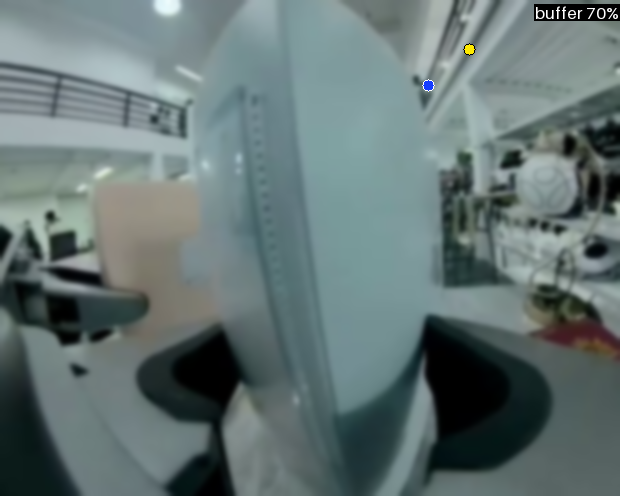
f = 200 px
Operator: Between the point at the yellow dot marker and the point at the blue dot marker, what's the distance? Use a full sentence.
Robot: The estimated distance from the point at the blue dot marker to the point at the yellow dot marker is 3.0 m.
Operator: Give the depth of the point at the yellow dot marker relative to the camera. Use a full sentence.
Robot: Looking through the camera, the point at the yellow dot marker is about 1.2 m away.
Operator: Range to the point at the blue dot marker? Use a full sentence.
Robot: The point at the blue dot marker sits 3.5 m from the camera.
